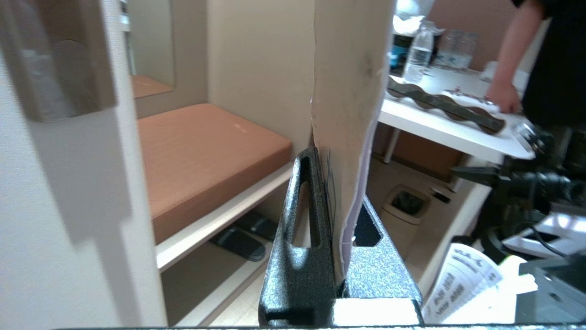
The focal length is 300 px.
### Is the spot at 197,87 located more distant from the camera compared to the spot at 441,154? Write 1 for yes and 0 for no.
0

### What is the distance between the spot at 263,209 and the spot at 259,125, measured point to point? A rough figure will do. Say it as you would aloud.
Three hundred seventy-five millimetres.

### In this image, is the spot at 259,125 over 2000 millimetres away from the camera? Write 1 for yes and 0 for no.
0

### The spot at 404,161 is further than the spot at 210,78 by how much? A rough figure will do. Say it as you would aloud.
Eight hundred fifty millimetres.

